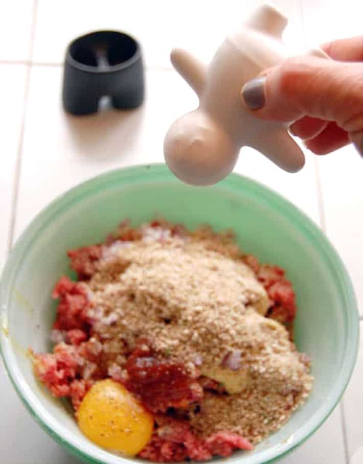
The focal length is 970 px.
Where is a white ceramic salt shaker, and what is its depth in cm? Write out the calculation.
Position in the image: (225, 107)
Edges: (200, 184), (268, 6)
Apparent size = √((268 - 200)² + (184 - 6)²) = 191 px
True size ≈ 8.4 cm
Depth = focal length × true size / apparent size = 970 × 8.4 / 191 = 42.7 cm
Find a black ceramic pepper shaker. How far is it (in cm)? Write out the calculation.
Position in the image: (102, 72)
Edges: (63, 101), (139, 46)
Apparent size = √((139 - 63)² + (101 - 46)²) = 94 px
True size ≈ 6.2 cm
Depth = focal length × true size / apparent size = 970 × 6.2 / 94 = 64.0 cm
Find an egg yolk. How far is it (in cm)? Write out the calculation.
Position in the image: (115, 418)
Edges: (86, 393), (144, 445)
Apparent size = √((144 - 86)² + (445 - 393)²) = 78 px
True size ≈ 4.0 cm
Depth = focal length × true size / apparent size = 970 × 4.0 / 78 = 49.7 cm
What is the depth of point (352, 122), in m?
0.424
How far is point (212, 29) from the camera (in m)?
0.709
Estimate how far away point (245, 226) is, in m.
0.567
